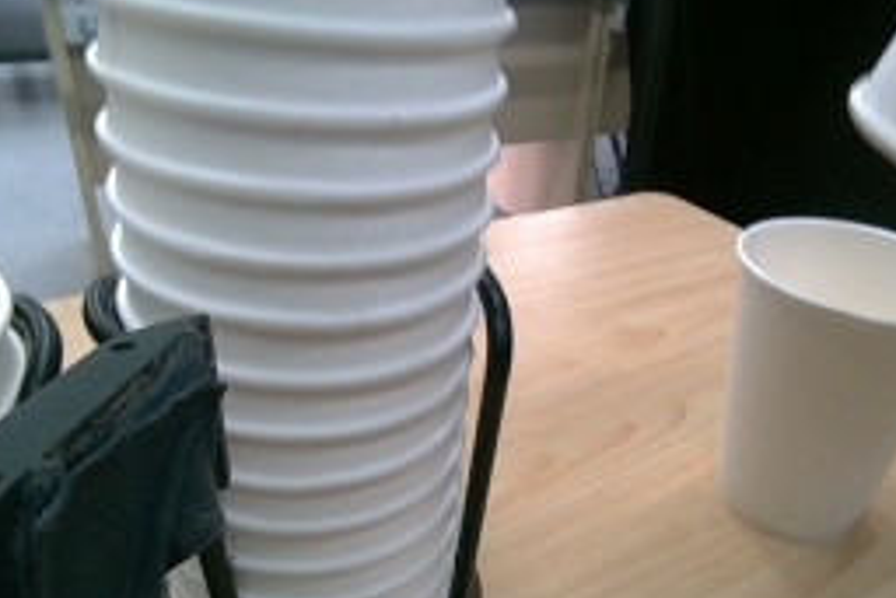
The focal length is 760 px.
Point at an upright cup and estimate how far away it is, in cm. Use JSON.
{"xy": [841, 372], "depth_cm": 25.5}
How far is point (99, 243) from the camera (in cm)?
154.2
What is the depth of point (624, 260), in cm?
53.4
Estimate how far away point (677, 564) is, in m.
0.291
